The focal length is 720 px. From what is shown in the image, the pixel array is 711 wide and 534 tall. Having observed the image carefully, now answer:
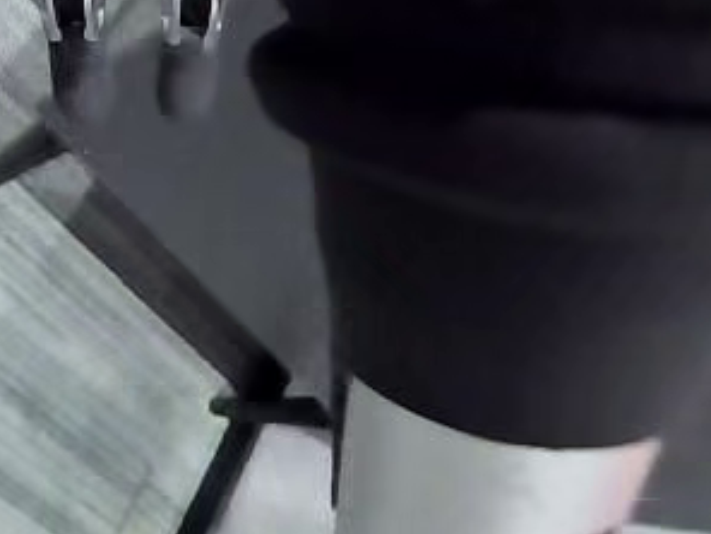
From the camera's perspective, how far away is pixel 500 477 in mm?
69

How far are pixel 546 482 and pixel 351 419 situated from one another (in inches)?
0.75

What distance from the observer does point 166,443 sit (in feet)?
2.462

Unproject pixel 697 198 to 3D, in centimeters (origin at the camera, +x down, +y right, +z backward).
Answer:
(-0.5, 2.2, -5.4)

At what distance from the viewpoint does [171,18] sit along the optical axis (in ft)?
0.477

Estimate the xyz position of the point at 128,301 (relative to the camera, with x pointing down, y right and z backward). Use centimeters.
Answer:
(3.7, -23.5, -73.0)

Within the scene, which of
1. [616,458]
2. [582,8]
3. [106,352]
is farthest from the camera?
[106,352]

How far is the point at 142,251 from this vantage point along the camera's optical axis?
2.456 ft

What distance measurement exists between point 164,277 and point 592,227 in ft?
2.446

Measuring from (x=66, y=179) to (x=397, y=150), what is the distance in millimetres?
699

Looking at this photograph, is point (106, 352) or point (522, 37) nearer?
point (522, 37)

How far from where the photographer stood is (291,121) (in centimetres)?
6.1

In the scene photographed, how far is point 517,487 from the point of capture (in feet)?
0.228

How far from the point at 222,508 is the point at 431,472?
761 mm

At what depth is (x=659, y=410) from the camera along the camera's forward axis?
68 millimetres

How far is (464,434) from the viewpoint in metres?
0.069

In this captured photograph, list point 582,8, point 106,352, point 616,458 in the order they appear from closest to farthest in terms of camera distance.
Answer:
point 582,8, point 616,458, point 106,352

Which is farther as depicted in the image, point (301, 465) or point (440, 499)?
point (301, 465)

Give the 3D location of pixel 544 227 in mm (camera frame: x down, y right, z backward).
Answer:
(-3, 13, -56)

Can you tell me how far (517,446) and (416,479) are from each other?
0.44 inches

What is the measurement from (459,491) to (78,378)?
2.229 feet

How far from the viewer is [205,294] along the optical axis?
80.1cm
